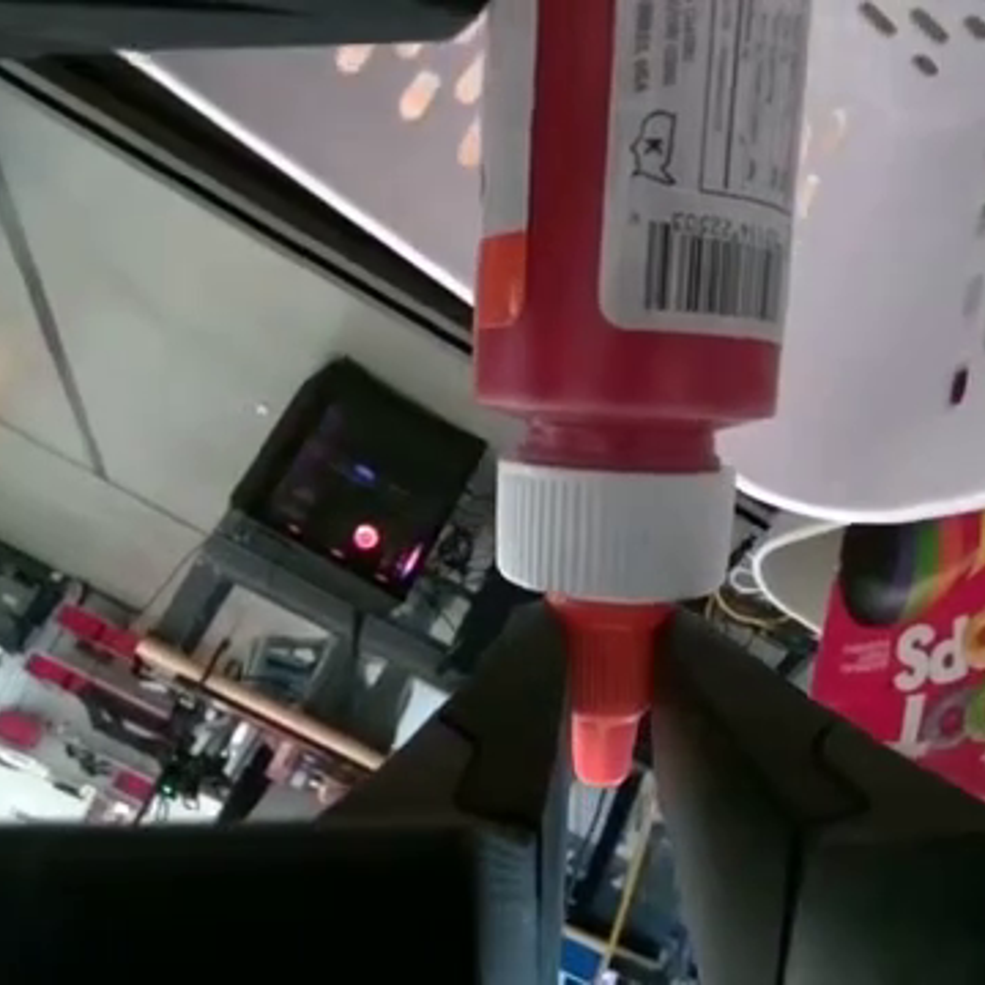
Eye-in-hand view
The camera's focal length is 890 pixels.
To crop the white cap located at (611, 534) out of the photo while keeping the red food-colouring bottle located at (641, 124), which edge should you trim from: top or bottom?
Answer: bottom
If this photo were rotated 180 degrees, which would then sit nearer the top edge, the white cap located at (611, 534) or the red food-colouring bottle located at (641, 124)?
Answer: the white cap
